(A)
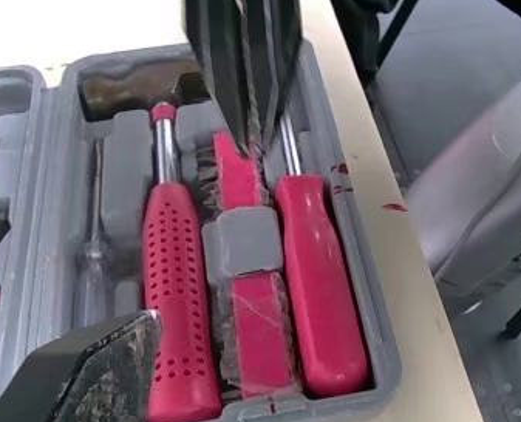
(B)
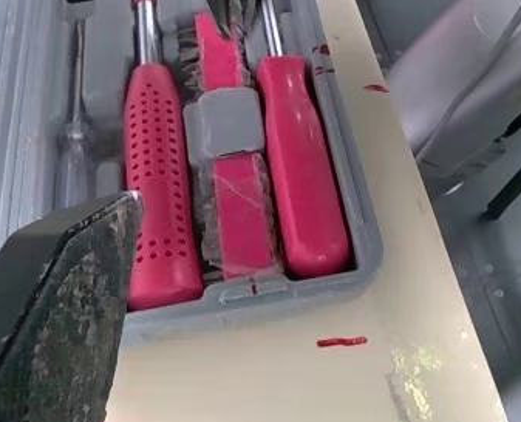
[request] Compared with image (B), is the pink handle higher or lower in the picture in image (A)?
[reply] Lower
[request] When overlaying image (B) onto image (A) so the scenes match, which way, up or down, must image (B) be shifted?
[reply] Down
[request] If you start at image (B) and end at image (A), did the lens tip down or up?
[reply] Up
